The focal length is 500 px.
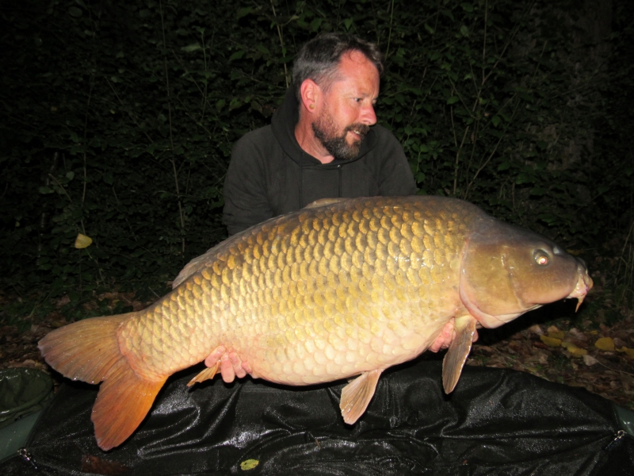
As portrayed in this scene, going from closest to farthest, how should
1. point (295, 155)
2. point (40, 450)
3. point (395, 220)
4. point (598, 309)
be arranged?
point (395, 220)
point (40, 450)
point (295, 155)
point (598, 309)

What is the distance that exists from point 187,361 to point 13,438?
0.76m

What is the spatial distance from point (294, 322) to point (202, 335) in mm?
269

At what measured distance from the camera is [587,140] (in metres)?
3.47

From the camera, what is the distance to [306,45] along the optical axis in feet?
6.79

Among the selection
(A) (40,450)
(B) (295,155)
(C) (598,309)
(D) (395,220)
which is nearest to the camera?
(D) (395,220)

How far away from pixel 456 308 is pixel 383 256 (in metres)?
0.24

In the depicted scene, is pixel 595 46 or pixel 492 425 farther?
pixel 595 46

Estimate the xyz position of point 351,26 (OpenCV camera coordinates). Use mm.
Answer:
(204, -1249, 2947)

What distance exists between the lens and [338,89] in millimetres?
1899

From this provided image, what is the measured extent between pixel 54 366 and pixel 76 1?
2.26m

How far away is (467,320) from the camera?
1341 millimetres

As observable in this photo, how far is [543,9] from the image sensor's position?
10.6 ft

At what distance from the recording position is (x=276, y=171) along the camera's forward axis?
2.11 m

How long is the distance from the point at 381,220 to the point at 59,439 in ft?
4.43

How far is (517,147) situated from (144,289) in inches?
106

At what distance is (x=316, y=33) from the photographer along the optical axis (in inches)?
117

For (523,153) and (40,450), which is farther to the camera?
(523,153)

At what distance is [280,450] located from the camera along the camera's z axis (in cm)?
181

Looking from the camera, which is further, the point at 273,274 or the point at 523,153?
the point at 523,153

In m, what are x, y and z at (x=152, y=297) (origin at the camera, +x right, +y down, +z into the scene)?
(-1.08, 0.39, 3.27)

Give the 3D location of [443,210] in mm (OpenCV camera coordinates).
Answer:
(334, -72, 1316)

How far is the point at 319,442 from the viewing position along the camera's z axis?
6.00 feet
